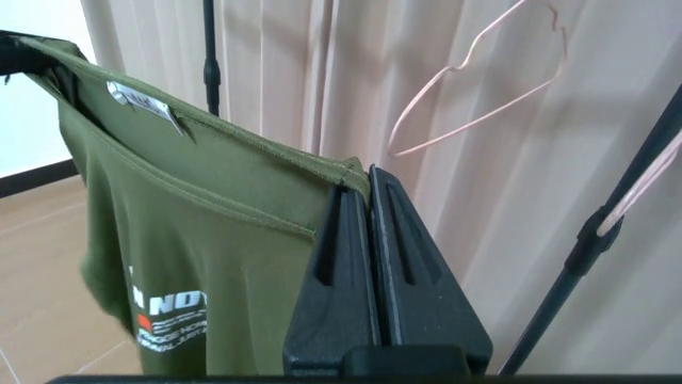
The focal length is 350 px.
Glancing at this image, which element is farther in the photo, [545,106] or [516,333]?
[516,333]

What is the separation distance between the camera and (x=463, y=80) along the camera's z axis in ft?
2.28

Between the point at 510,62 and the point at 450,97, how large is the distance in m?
0.13

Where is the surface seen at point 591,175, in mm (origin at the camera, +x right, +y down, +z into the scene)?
(491, -36, 664)

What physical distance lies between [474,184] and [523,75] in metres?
0.25

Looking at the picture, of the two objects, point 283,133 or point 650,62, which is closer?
point 650,62

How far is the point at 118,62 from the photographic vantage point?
4.128 feet

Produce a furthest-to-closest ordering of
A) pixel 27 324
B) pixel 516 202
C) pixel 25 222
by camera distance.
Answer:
1. pixel 25 222
2. pixel 27 324
3. pixel 516 202

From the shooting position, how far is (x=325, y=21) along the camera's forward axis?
0.78 metres

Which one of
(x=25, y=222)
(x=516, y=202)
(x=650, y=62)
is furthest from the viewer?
(x=25, y=222)

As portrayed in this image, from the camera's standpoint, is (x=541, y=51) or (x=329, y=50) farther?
(x=329, y=50)

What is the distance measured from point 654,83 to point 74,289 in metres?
1.62

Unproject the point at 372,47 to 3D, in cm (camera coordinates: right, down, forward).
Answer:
(7.6, -31.8, 75.4)

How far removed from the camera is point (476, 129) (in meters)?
0.73

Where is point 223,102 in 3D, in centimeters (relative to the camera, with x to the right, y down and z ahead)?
(-35.3, -28.1, 107.2)

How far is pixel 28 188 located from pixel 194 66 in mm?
1207

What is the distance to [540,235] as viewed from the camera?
2.539 feet

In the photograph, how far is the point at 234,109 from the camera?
3.510 feet

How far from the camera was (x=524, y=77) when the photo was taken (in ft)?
2.09

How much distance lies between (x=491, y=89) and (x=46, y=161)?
1.97m

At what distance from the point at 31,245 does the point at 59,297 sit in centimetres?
33.1

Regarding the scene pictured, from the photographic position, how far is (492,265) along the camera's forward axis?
868mm

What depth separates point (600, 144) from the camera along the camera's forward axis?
0.63 m
